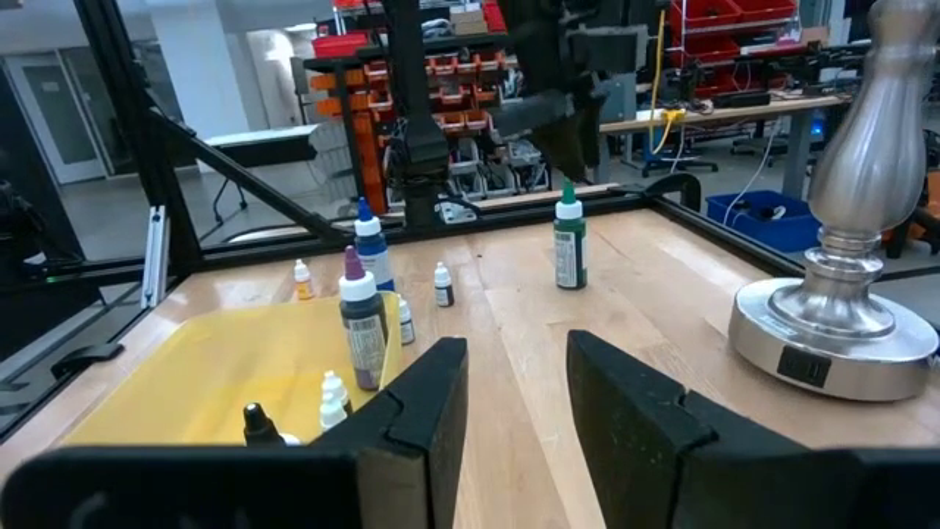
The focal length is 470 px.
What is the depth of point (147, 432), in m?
0.329
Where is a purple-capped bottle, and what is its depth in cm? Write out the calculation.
Location: (360, 299)
Edge pixels: (342, 321), (385, 314)
Size in the image = √((385 - 342)² + (321 - 314)²) = 44 px
True size ≈ 3.3 cm
Depth = focal length × true size / size in the image = 470 × 3.3 / 44 = 35.2 cm
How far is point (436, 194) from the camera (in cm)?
73.3
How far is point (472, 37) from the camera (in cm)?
215.6
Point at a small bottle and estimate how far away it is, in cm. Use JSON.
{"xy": [569, 210], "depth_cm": 50.2}
